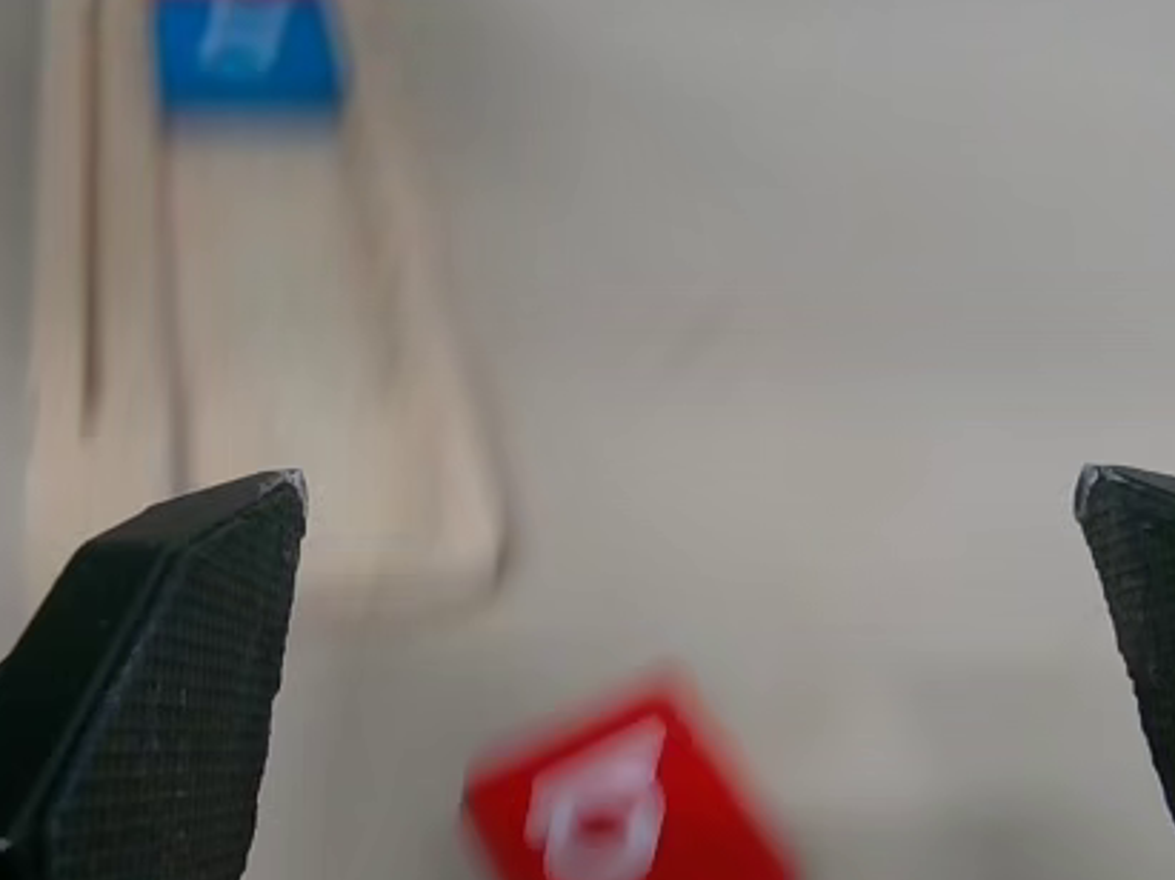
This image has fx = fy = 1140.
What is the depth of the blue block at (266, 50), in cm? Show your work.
True size ≈ 3.2 cm
Edge pixels: (155, 50), (338, 50)
Apparent size = 338 - 155 = 183 px
Distance from the camera = focal length · true size / apparent size = 1140 · 3.2 / 183 = 19.9 cm
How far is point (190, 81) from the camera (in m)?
0.194
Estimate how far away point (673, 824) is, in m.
0.128
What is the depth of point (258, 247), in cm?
17.6
